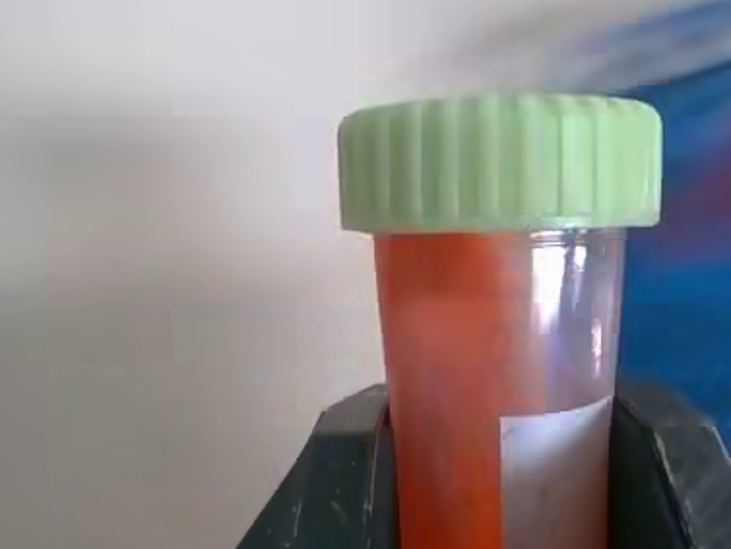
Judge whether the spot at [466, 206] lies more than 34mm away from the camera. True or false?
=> true
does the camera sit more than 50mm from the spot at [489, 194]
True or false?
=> true
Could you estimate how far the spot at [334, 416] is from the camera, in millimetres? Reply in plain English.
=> 83mm, roughly.
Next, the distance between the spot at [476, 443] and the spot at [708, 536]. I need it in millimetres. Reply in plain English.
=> It comes to 23mm.
